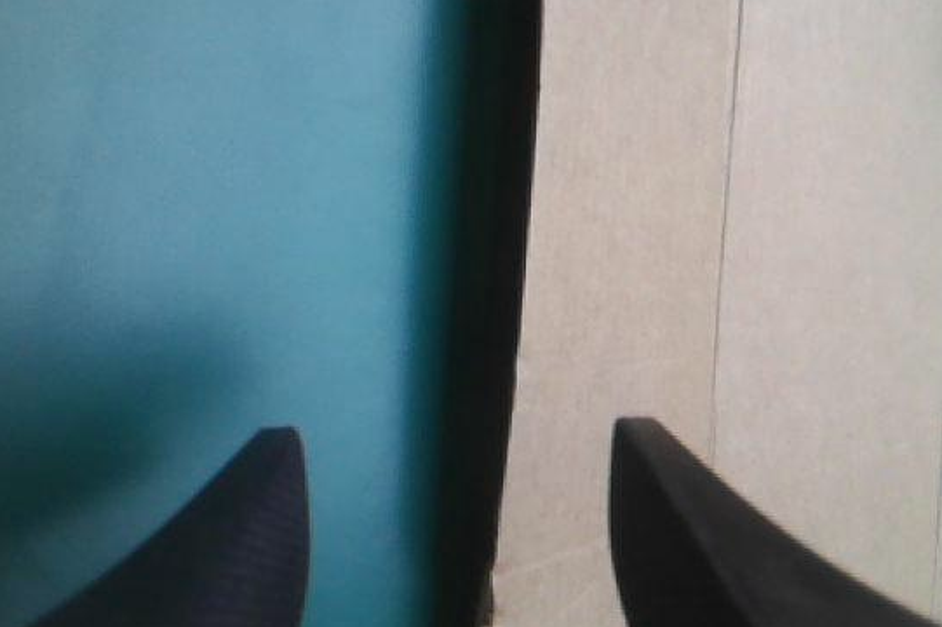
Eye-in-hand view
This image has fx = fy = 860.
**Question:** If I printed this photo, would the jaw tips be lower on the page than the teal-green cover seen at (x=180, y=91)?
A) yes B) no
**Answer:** A

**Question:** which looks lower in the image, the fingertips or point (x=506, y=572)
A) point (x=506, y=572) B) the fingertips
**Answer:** A

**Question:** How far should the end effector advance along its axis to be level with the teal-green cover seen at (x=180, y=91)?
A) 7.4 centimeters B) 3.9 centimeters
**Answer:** B

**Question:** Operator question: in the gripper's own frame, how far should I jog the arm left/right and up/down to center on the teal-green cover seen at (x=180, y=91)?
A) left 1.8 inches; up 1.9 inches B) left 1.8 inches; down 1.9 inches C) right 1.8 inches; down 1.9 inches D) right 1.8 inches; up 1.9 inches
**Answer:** A

